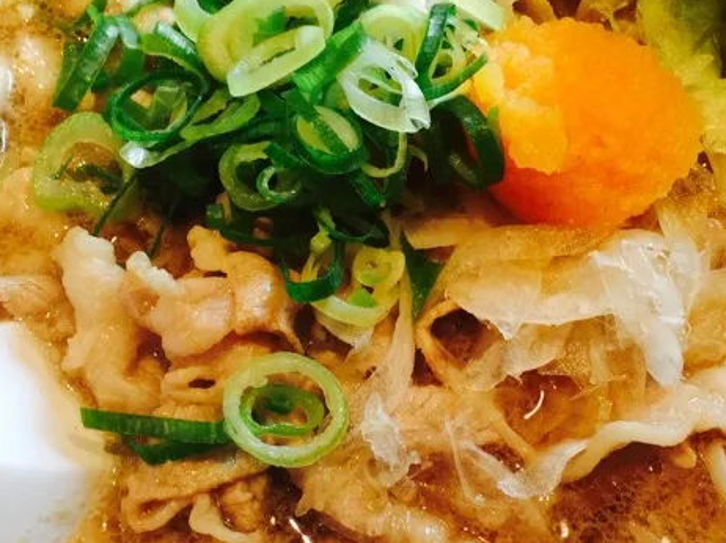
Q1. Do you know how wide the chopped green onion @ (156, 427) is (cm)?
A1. about 0.6 centimeters

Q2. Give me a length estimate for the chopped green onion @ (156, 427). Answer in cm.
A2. about 2.2 centimeters

